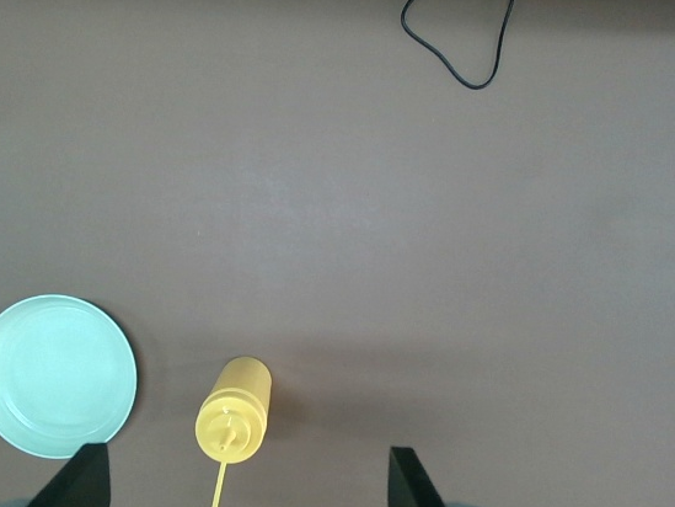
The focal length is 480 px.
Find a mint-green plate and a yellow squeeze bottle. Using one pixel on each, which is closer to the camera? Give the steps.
Mint-green plate: at (55, 368), depth: about 58.5 cm
Yellow squeeze bottle: at (230, 425), depth: about 40.8 cm
Compare the depths: 40.8 < 58.5
Closer: yellow squeeze bottle
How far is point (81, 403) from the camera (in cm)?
58.7
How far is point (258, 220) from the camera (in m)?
0.574
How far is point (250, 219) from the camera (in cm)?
57.4
